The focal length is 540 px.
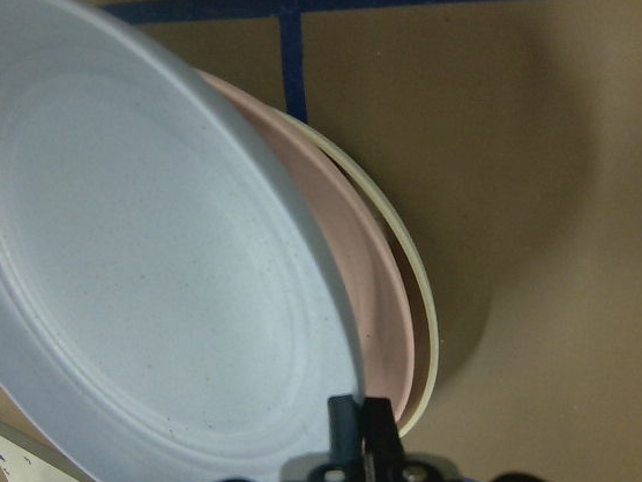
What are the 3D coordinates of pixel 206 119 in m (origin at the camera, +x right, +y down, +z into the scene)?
(-0.029, -0.030, 0.133)

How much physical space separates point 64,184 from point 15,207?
0.122 ft

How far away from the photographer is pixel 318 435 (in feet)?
0.629

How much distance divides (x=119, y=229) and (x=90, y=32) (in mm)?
78

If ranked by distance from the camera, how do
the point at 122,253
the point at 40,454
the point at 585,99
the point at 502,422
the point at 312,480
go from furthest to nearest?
the point at 40,454, the point at 502,422, the point at 122,253, the point at 585,99, the point at 312,480

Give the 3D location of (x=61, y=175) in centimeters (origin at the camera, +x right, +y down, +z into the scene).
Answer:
(-10.2, -2.6, 21.1)

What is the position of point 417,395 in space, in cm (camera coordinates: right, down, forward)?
(4.2, 6.7, 23.4)

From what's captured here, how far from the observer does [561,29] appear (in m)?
0.167

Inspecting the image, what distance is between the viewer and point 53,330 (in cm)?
26.4

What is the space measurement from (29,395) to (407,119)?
222 millimetres

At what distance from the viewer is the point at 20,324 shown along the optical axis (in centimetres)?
26.4

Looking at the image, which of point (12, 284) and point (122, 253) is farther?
point (12, 284)

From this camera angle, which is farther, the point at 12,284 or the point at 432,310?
the point at 12,284

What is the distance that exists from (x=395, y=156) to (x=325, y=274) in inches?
3.60

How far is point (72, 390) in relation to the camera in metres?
0.267

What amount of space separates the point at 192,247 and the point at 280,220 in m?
0.075

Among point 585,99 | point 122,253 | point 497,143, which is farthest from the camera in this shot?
point 122,253

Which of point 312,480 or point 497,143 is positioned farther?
point 497,143

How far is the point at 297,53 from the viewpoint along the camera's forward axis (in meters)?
0.216

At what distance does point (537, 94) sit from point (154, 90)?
12.5 cm

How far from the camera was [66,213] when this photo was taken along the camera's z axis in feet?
0.727

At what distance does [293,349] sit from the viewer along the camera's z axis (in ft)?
0.618

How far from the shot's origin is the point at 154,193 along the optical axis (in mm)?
194
